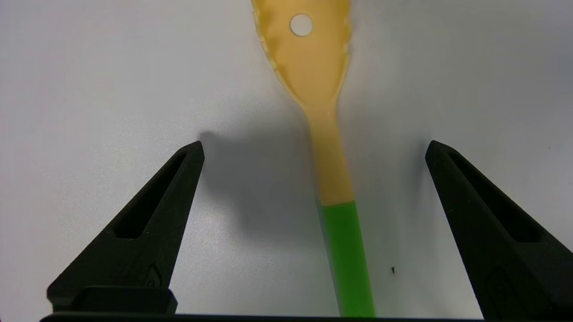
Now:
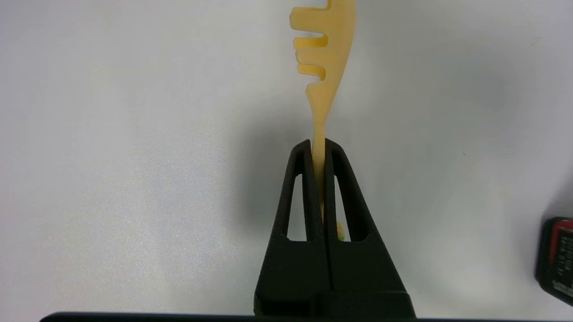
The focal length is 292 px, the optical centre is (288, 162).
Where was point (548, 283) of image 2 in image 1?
out of view
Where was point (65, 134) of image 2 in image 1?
[89, 110]
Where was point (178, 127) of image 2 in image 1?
[214, 105]
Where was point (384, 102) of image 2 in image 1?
[455, 82]
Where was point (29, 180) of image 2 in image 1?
[52, 160]
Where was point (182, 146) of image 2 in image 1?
[218, 127]
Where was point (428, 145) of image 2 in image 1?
[503, 136]
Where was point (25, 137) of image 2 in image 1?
[46, 112]
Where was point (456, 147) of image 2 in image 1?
[537, 139]
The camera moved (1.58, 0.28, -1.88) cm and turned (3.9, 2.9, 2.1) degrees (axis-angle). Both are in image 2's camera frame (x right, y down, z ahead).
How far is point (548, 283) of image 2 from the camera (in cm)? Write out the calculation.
In image 1: out of view, so can't triangulate
Estimated depth: about 15.1 cm
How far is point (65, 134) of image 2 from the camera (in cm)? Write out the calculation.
In image 1: (89, 110)
Lens distortion: small
Corrected for the turn = (89, 110) rotated by (-3.9, -2.9, -2.1) degrees = (67, 137)
Shift in y = 137 - 134 = 3 px, too small to triangulate
Estimated depth: about 14.6 cm
